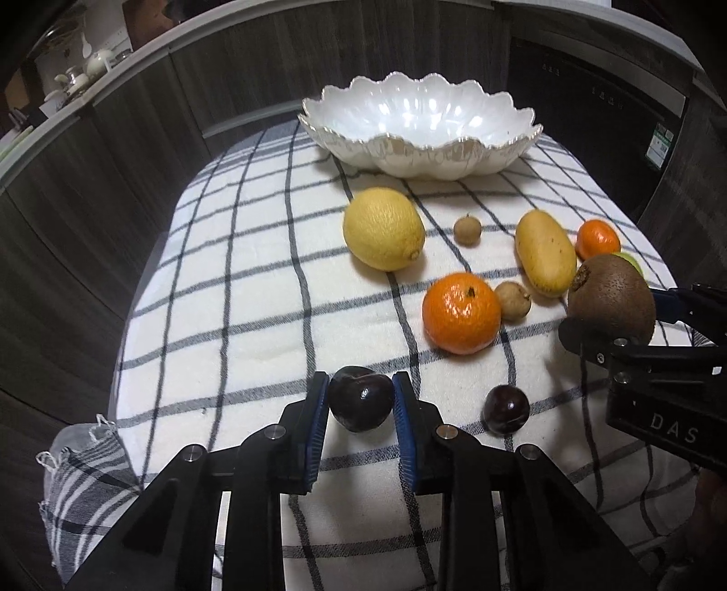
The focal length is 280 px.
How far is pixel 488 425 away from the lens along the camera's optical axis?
0.425ft

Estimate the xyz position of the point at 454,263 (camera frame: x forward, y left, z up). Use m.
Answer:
(0.203, -0.072, 0.035)

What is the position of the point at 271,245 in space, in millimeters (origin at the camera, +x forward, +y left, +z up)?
(232, 77, 56)

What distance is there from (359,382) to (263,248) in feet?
0.558

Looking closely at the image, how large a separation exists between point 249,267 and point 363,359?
4.98 inches

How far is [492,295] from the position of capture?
14.5cm

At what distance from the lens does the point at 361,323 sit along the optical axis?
0.182 m

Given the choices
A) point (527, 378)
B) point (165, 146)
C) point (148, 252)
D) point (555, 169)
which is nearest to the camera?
point (527, 378)

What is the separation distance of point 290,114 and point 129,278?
791 mm

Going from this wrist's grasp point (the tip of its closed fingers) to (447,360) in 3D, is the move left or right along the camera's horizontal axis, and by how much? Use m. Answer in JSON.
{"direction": "right", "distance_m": 0.053}

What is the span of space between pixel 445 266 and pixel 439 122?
0.916ft

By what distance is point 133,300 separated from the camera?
77.1 centimetres

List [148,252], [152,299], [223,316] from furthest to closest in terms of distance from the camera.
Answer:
1. [148,252]
2. [152,299]
3. [223,316]

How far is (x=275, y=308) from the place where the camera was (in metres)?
0.196

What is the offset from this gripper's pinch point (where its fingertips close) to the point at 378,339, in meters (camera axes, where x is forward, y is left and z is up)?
(0.044, -0.012, 0.016)

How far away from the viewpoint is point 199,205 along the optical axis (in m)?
0.291

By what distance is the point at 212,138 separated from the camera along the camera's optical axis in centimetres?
68.6

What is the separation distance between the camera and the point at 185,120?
1.959 ft

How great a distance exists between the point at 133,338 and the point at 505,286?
1.006ft

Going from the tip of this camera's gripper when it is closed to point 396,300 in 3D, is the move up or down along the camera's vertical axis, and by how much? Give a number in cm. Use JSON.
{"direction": "up", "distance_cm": 4.1}

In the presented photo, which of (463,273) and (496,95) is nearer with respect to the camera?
(463,273)

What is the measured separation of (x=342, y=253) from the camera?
21.9 cm

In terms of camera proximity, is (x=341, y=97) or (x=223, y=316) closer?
(x=223, y=316)

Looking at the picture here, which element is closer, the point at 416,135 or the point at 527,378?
the point at 527,378

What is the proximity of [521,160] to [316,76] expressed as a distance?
656 mm

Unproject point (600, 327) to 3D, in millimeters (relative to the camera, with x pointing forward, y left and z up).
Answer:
(100, -119, -9)

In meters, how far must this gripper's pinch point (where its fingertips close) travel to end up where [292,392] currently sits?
0.053
